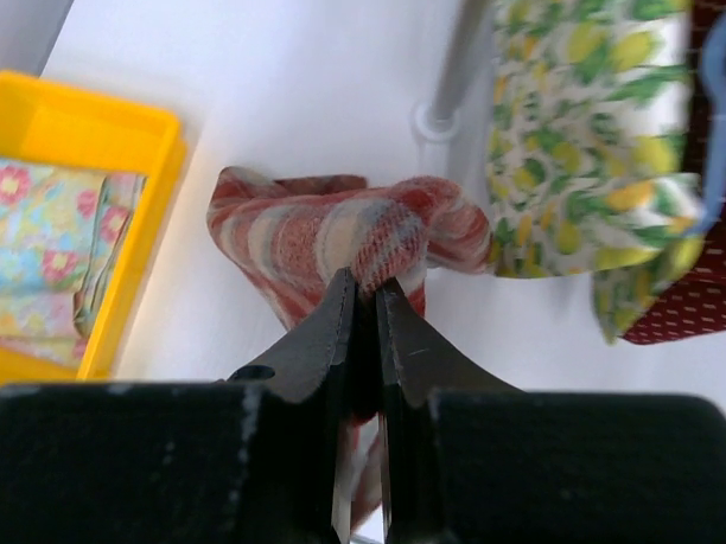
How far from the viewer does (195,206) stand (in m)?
0.604

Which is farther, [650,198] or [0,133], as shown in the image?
[0,133]

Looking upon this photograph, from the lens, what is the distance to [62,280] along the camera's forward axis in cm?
55.9

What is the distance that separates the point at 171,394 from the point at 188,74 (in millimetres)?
727

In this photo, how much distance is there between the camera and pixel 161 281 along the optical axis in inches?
22.90

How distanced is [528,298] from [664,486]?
21.02 inches

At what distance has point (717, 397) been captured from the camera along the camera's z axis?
49.7cm

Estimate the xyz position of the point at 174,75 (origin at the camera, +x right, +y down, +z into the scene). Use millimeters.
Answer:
(-272, -286, 662)

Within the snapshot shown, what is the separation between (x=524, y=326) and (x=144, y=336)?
46.3cm

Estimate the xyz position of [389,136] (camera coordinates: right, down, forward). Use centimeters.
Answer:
(3.7, -18.2, 60.9)

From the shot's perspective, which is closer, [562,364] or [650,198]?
[650,198]

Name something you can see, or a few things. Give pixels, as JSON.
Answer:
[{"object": "lemon-print garment", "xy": [574, 132]}]

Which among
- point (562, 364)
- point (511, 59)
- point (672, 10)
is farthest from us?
point (562, 364)

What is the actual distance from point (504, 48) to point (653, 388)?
0.402m

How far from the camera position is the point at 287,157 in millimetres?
613

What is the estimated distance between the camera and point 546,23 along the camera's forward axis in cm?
29.7

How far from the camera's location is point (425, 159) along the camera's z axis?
1.907 ft

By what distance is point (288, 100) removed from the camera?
0.636 m
